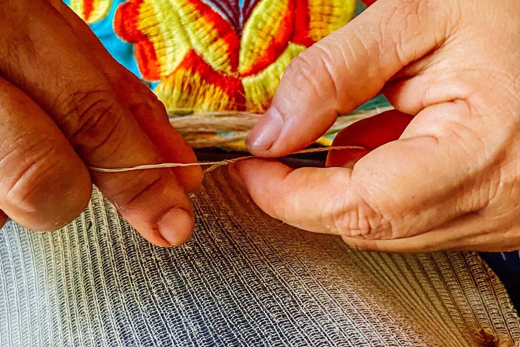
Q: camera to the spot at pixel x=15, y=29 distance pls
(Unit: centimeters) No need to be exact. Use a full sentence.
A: The spot at pixel x=15, y=29 appears at a camera distance of 23cm.
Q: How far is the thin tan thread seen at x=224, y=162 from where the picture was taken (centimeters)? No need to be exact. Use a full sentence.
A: Relative to the camera, the thin tan thread seen at x=224, y=162 sits at a depth of 28cm.
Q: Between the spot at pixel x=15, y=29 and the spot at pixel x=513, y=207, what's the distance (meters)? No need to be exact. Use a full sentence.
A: Going straight from the spot at pixel x=15, y=29 to the spot at pixel x=513, y=207 covers 0.15m.
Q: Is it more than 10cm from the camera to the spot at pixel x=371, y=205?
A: yes
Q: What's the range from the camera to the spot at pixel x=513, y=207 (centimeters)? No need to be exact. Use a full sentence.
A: From the lens, the spot at pixel x=513, y=207 is about 25cm away.
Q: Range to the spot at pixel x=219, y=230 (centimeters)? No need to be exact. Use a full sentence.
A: The spot at pixel x=219, y=230 appears at a camera distance of 27cm.
